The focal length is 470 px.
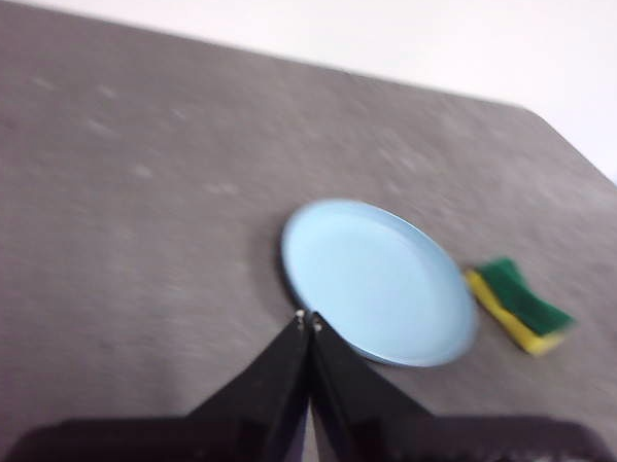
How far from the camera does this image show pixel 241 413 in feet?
0.261

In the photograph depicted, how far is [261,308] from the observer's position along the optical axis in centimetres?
39.4

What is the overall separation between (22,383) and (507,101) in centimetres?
106.0

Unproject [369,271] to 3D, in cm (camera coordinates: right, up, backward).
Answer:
(6.2, -4.1, -47.5)

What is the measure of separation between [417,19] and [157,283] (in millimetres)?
701

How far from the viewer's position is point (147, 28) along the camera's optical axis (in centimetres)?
69.1

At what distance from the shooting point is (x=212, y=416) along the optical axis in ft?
0.258

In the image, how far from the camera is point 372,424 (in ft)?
0.199

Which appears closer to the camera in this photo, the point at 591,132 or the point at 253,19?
the point at 253,19

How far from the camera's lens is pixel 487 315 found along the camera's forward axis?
507 millimetres

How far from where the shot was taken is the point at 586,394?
47.5 cm

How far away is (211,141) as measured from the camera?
54.4 cm

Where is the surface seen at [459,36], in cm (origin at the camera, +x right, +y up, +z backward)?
(28.8, 37.1, -89.6)

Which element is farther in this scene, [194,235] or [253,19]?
[253,19]

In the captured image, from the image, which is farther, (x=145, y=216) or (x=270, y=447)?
(x=145, y=216)

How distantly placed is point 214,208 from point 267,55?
1.380ft

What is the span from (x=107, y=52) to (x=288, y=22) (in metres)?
0.300

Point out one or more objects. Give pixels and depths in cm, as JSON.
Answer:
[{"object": "plate", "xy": [378, 282], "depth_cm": 46.8}, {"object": "sponge", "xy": [517, 306], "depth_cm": 49.2}]
